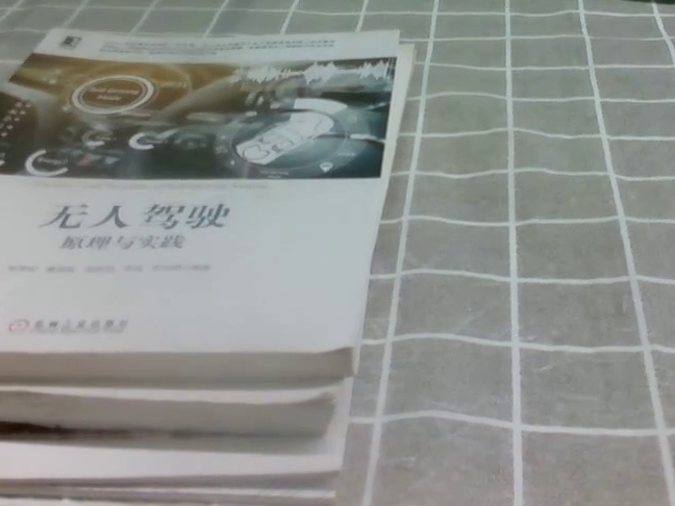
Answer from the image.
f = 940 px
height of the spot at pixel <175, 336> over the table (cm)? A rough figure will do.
~4 cm.
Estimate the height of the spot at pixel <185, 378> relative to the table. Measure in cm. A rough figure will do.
~3 cm.
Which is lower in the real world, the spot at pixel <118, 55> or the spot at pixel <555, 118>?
The spot at pixel <555, 118>.
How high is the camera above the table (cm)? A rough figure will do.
~26 cm.
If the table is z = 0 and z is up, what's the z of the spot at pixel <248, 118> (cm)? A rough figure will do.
~4 cm.
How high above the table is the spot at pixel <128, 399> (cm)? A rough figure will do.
~2 cm.
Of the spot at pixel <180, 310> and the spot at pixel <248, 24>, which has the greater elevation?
The spot at pixel <180, 310>.
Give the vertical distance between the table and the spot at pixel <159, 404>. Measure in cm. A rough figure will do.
~2 cm.
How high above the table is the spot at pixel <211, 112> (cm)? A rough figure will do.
~4 cm.
